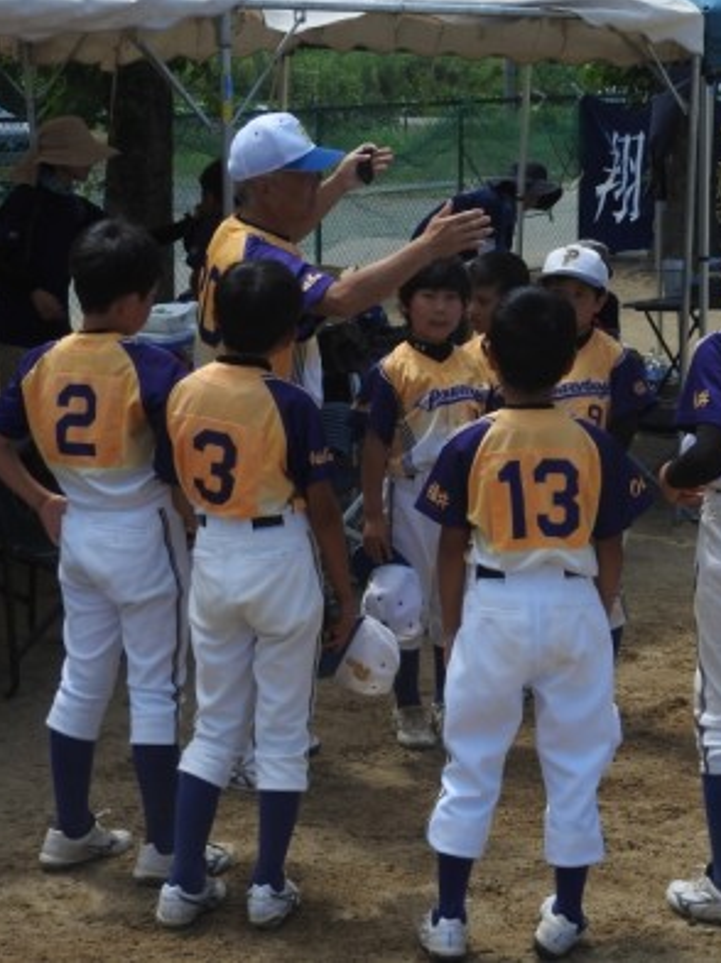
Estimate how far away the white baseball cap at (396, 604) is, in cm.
676.6
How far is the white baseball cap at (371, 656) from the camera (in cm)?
555.5
